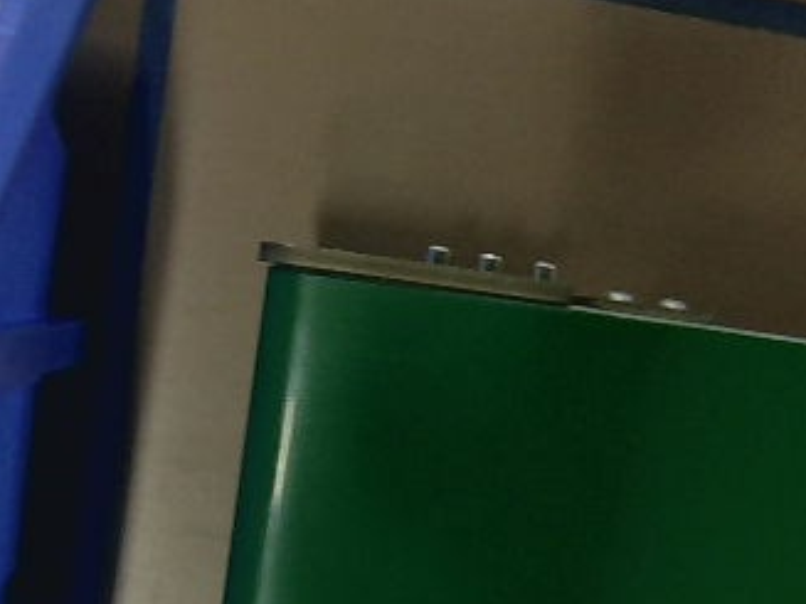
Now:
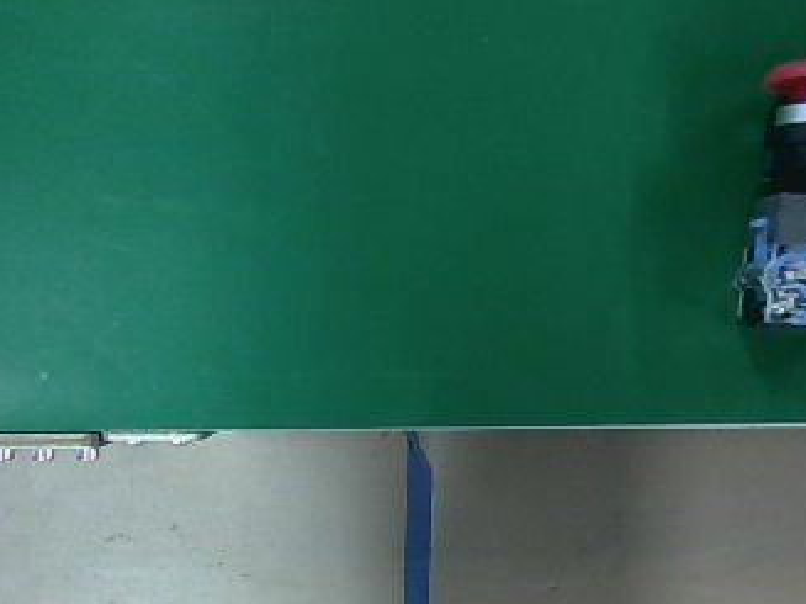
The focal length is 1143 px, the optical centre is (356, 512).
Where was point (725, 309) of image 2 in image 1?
out of view
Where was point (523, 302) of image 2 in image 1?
out of view
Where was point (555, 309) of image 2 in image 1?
out of view
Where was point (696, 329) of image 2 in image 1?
out of view
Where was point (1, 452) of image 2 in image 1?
out of view
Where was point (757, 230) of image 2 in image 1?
out of view
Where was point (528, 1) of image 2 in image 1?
out of view
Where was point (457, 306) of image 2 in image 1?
out of view
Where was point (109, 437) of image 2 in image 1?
out of view
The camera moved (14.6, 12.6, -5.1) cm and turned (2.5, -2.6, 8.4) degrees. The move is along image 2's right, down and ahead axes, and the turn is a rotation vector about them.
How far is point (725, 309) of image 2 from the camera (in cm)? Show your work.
Same point in image 1: out of view, so can't triangulate
Depth by eye ≈ 37.0 cm
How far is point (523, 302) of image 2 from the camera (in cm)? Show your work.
Same point in image 1: out of view, so can't triangulate
Depth by eye ≈ 36.9 cm
